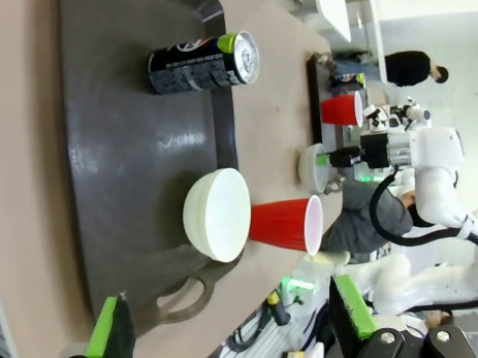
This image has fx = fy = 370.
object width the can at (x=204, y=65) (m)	0.053
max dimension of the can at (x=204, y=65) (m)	0.120
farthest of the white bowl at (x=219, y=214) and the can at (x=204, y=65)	white bowl
